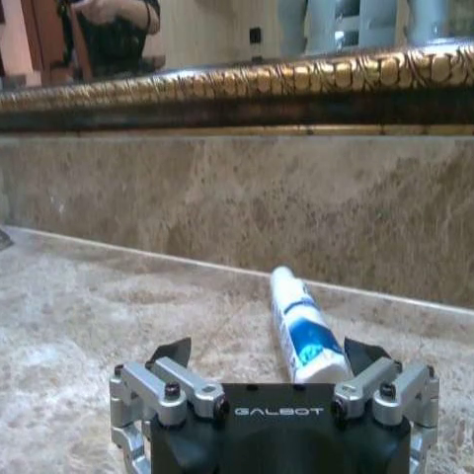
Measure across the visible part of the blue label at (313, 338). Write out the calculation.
Actual size ~ 2.7 cm
Opposite edges: (293, 345), (331, 333)
Apparent size = sqrt((331 - 293)**2 + (345 - 333)**2) = 40 px
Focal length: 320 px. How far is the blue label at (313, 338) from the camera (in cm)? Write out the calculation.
Distance = focal length * actual size / apparent size = 320 * 2.7 / 40 = 21.6 cm
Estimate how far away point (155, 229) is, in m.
0.445
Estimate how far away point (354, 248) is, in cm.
33.5
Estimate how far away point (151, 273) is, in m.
0.408
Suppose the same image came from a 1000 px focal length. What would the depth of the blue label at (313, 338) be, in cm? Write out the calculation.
Distance = focal length * actual size / apparent size = 1000 * 2.7 / 40 = 67.5 cm
